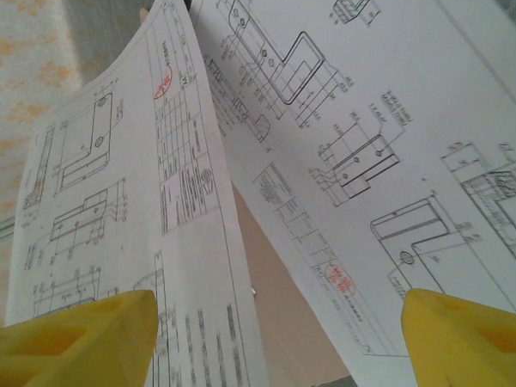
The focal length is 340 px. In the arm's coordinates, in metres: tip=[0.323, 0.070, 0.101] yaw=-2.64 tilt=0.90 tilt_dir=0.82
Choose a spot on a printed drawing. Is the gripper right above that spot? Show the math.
Printed drawing: at (355, 3)
Spot straight below the gripper: (441, 178)
Gap right in the image: about -0.054 m
Gap up in the image: about 0.055 m
Image right, in the arm's axes = (cos(yaw), sin(yaw)) = (cos(-2.64), sin(-2.64)) = (-0.877, -0.481)
Image up, in the arm's axes = (-sin(yaw), cos(yaw)) = (0.481, -0.877)
Move = gap right * image right + gap up * image up = -0.054 * (-0.877, -0.481) + 0.055 * (0.481, -0.877) = (0.074, -0.022) m
New position = tip + move = (0.323, 0.070) + (0.074, -0.022) = (0.397, 0.048) m
Length of the move = sqrt(0.074^2 + (-0.022)^2) = 0.077 m
Lined up (within 0.02 m)? 0.077 >= 0.02, so no
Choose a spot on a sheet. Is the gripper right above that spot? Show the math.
Sheet: at (382, 101)
Spot straight below the gripper: (441, 178)
Gap right in the image: about -0.034 m
Gap up in the image: about 0.022 m
Image right, in the arm's axes = (cos(yaw), sin(yaw)) = (cos(-2.64), sin(-2.64)) = (-0.877, -0.481)
Image up, in the arm's axes = (-sin(yaw), cos(yaw)) = (0.481, -0.877)
Move = gap right * image right + gap up * image up = -0.034 * (-0.877, -0.481) + 0.022 * (0.481, -0.877) = (0.040, -0.003) m
New position = tip + move = (0.323, 0.070) + (0.040, -0.003) = (0.363, 0.067) m
Length of the move = sqrt(0.040^2 + (-0.003)^2) = 0.040 m
Lined up (within 0.02 m)? 0.040 >= 0.02, so no
